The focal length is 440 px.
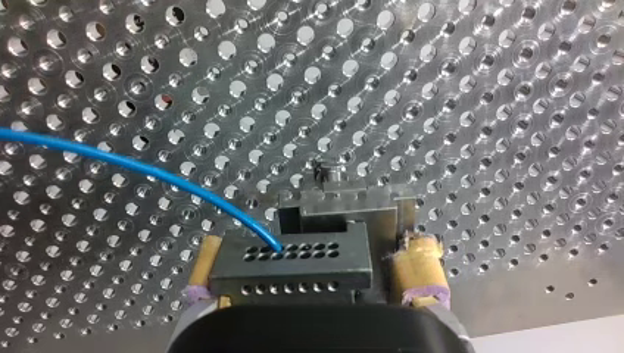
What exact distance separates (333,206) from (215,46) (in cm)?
13.1

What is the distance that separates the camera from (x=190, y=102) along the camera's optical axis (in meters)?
0.23

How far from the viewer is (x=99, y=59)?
0.728 ft

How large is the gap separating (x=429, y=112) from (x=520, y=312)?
17.5cm

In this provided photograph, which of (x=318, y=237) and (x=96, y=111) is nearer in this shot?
(x=318, y=237)

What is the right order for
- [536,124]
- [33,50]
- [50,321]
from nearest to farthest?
[33,50]
[536,124]
[50,321]

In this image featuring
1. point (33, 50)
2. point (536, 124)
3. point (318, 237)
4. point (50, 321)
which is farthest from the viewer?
point (50, 321)

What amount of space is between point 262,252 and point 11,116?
19.4cm

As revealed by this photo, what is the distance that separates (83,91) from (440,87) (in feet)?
0.61

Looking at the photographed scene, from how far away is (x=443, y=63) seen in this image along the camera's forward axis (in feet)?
0.76

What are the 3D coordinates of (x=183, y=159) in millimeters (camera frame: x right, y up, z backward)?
(-74, 17, -250)

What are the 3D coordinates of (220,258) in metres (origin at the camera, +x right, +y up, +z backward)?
(-0.025, -0.019, -0.119)

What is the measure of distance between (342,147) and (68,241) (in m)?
0.18

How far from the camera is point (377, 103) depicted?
9.41 inches

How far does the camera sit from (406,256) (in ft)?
0.40

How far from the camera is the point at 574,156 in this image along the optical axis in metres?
0.26

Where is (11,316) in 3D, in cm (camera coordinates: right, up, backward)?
(-20.7, -8.8, -30.3)

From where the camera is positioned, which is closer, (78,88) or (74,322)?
(78,88)

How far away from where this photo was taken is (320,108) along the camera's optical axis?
0.24 metres

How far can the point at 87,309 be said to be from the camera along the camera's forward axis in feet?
0.99

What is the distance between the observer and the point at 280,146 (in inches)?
9.80

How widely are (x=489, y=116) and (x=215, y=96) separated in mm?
149

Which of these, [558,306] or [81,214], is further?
[558,306]
